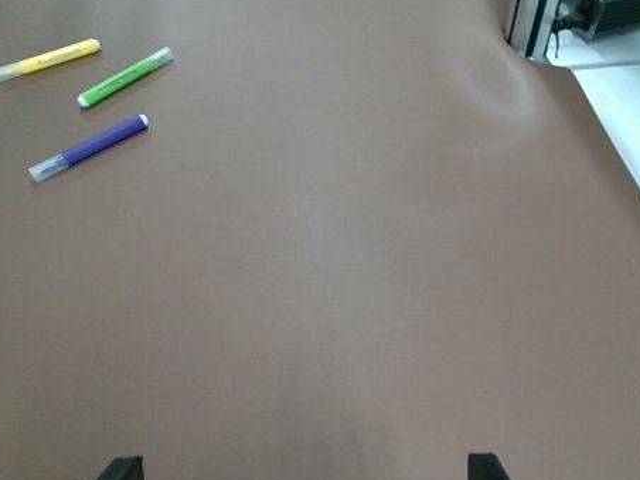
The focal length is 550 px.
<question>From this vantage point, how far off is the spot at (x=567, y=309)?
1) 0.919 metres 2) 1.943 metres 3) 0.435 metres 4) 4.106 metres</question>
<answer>3</answer>
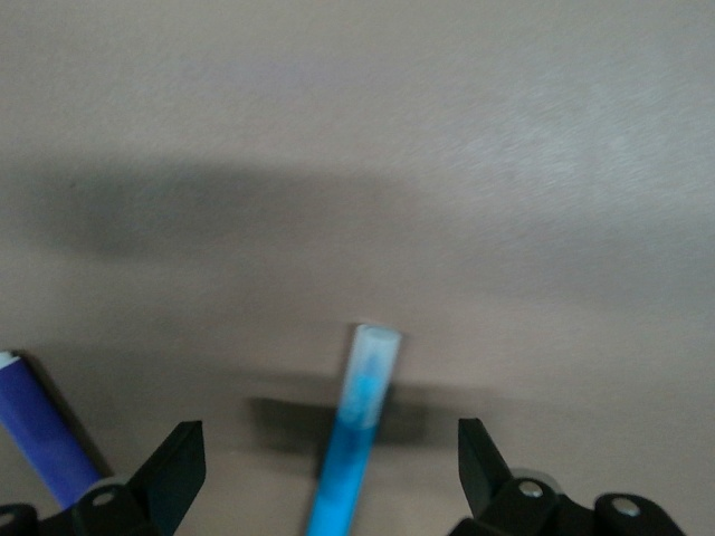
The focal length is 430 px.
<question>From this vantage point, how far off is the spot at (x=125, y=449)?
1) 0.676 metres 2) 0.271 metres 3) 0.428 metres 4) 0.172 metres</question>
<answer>4</answer>
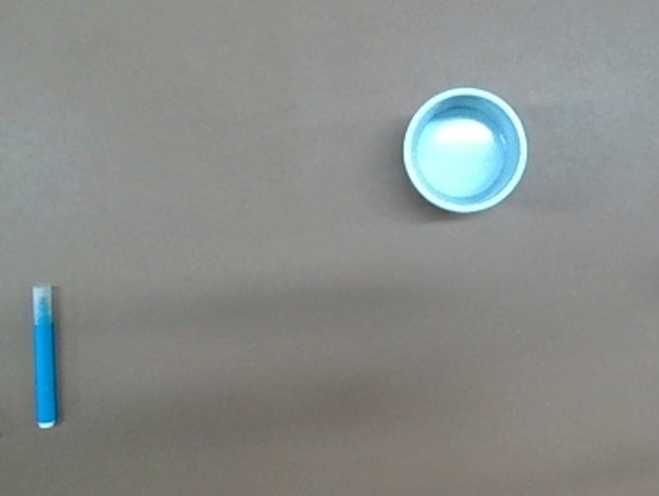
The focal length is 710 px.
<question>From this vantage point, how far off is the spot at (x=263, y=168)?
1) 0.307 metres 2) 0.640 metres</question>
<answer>2</answer>
